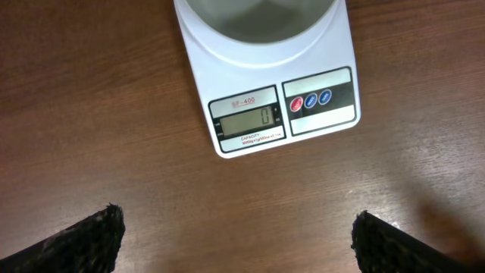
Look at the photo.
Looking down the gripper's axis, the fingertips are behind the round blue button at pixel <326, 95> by 16.5 cm.
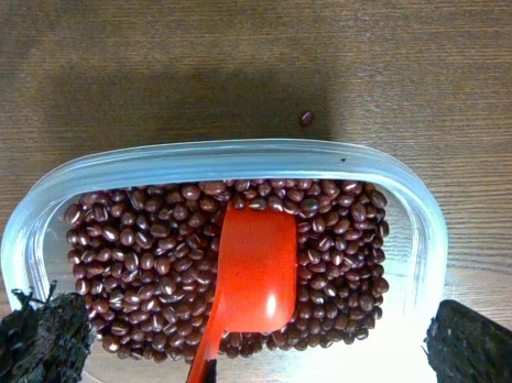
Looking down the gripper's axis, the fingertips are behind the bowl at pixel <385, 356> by 10.1 cm.
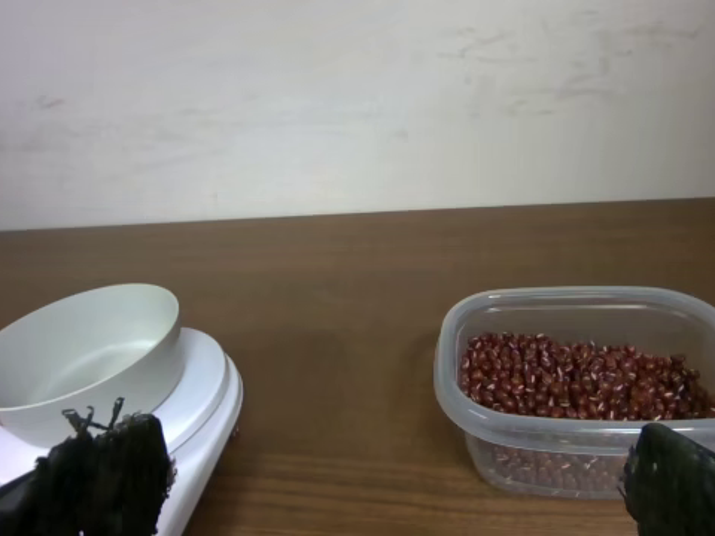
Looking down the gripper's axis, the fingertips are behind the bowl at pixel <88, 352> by 21.4 cm.
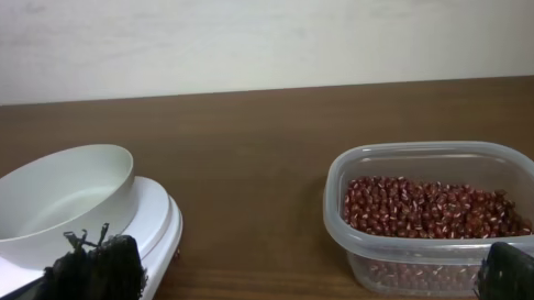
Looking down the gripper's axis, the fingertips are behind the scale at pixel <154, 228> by 16.9 cm.
